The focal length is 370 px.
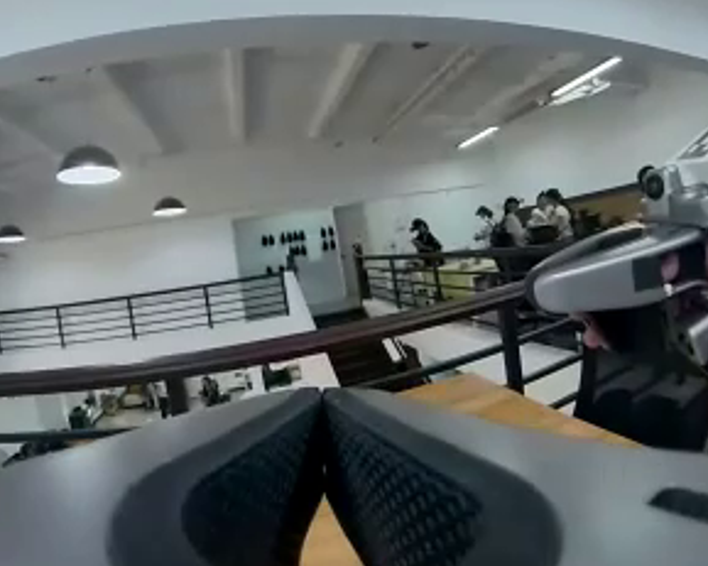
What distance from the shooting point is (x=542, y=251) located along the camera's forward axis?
9.077 ft

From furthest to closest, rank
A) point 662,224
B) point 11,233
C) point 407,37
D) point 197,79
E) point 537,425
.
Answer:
point 11,233
point 197,79
point 407,37
point 537,425
point 662,224

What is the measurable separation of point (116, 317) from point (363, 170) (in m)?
5.004

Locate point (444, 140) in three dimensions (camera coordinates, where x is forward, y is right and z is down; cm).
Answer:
(665.4, 178.3, -268.3)

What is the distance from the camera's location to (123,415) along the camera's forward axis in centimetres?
671.8

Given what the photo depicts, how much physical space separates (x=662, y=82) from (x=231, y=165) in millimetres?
6531

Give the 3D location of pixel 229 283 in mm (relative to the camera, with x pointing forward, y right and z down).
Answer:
(6056, -2098, 39)

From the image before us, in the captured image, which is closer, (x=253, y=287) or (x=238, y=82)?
(x=238, y=82)

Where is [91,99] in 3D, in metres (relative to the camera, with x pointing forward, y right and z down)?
(3.131, -2.880, -1.915)

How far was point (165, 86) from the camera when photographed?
3.497m

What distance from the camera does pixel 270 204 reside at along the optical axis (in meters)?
6.006

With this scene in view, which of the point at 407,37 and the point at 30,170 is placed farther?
the point at 30,170

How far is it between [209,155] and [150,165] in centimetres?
99.0

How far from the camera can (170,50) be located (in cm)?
103.8

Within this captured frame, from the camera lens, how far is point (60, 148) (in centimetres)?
388.7

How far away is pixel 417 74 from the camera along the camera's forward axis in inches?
170.48

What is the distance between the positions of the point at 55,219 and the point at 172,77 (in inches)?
135.80

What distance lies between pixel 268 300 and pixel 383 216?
2.526 m

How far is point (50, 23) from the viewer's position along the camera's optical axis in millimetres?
811

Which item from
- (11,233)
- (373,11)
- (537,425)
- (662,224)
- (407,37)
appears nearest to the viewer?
(662,224)

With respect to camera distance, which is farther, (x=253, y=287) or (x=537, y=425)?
(x=253, y=287)

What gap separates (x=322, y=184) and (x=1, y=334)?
20.249 feet

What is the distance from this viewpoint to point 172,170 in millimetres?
5394
